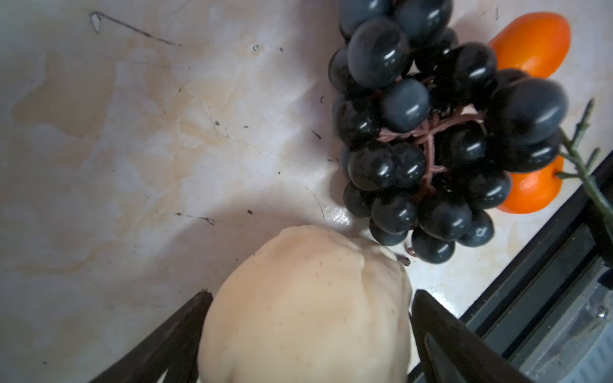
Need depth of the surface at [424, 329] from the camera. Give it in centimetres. About 8.6 cm
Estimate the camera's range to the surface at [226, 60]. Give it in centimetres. About 10.1 cm
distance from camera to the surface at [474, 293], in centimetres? About 14.3 cm
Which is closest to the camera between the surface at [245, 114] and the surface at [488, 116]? The surface at [488, 116]
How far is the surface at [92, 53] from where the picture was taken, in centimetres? About 8.9 cm
